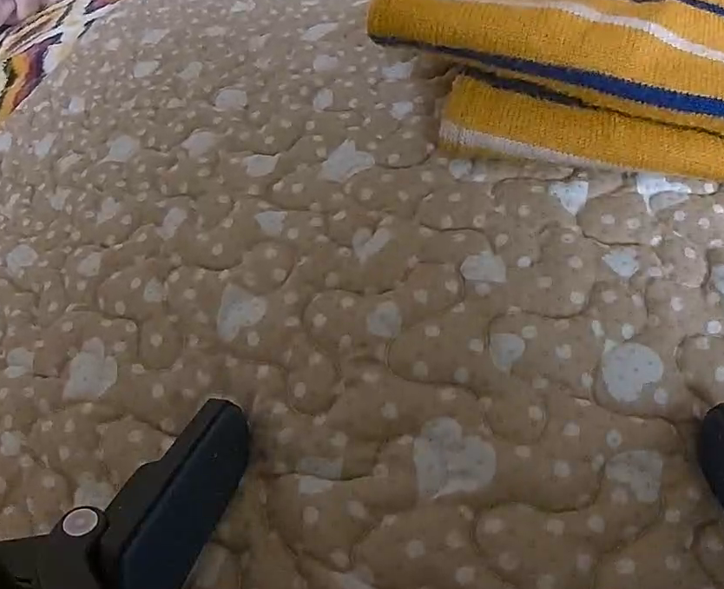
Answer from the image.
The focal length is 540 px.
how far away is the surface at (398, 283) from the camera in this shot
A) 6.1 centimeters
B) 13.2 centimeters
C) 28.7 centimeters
B

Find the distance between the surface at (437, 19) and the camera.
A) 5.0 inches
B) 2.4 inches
A

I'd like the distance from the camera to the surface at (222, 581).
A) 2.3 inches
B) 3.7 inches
B

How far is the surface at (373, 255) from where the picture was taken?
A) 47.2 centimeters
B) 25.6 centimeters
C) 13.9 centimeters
C

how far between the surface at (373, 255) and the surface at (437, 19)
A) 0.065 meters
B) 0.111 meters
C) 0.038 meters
A

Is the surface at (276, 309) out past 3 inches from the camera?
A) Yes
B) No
A

